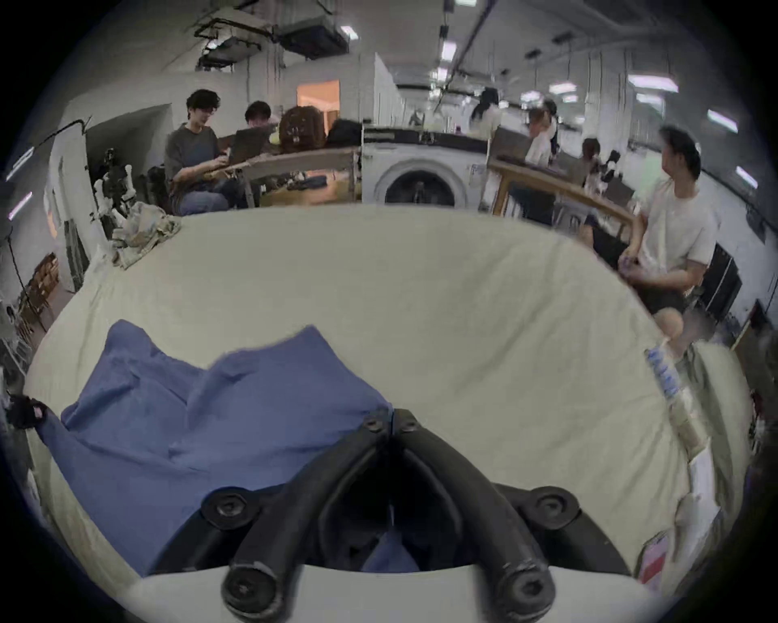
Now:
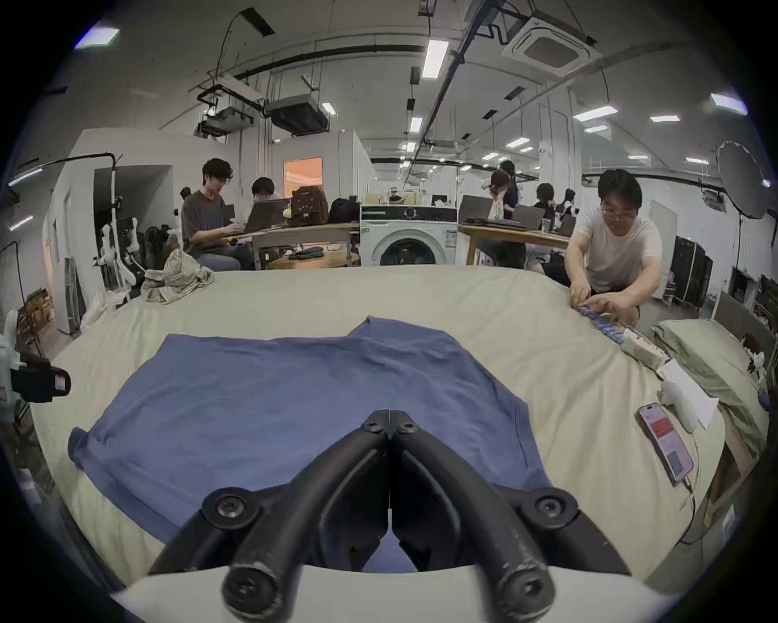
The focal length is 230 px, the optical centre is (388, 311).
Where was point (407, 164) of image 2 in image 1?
[438, 93]
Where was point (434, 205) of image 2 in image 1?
[459, 132]
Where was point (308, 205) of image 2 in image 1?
[299, 128]
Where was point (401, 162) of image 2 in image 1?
[431, 90]
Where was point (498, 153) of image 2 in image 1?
[539, 94]
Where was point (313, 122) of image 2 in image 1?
[330, 44]
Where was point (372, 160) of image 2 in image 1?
[398, 85]
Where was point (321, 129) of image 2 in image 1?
[340, 51]
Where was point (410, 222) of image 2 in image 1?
[425, 150]
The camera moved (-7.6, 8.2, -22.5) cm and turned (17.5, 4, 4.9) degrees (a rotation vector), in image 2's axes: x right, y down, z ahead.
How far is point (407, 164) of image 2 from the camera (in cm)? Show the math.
In image 1: (438, 93)
Lens distortion: too large to triangulate
Estimated depth ≈ 676.0 cm
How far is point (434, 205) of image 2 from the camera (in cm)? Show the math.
In image 1: (459, 132)
Lens distortion: too large to triangulate
Estimated depth ≈ 124.5 cm
